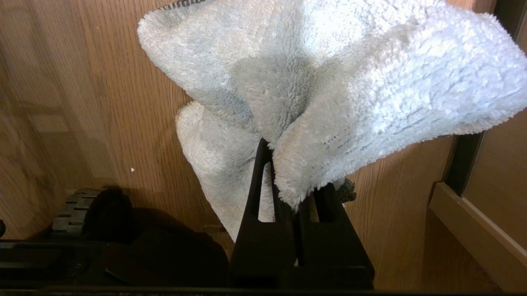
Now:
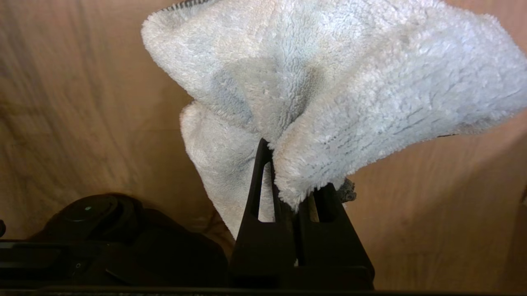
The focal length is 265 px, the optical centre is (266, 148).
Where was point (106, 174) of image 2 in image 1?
[22, 175]
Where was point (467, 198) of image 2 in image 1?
[374, 211]
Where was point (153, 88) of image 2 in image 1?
[54, 90]
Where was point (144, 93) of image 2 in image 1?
[47, 94]
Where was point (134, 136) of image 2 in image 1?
[43, 138]
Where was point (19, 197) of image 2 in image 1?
out of view
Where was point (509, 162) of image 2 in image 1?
[410, 174]
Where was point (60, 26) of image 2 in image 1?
out of view
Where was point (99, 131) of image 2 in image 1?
[8, 132]
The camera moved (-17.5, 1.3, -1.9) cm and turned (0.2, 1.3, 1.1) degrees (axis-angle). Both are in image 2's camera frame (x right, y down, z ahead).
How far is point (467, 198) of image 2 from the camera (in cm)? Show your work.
In image 1: (374, 211)
Lens distortion: small
Corrected for the turn = (374, 211) rotated by (-0.2, -1.3, -1.1) degrees = (368, 209)
Shift in x = 368 - 467 = -99 px
Pixels from centre = 368 - 266 = 102 px
Depth = (focal length * move right - pixels from centre * move ahead) / shift = (265 * (-17.5) - 102 * (-1.9)) / (-99) = (-4637.5 - (-193.8)) / (-99) = -4443.7 / (-99) = 44.9 cm
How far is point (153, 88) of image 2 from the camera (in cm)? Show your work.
In image 1: (54, 90)
Lens distortion: small
Corrected for the turn = (54, 90) rotated by (-0.2, -1.3, -1.1) degrees = (43, 94)
Shift in x = 43 - 153 = -110 px
Pixels from centre = 43 - 266 = -223 px
Depth = (focal length * move right - pixels from centre * move ahead) / shift = (265 * (-17.5) - (-223) * (-1.9)) / (-110) = (-4637.5 - 423.7) / (-110) = -5061.2 / (-110) = 46.0 cm
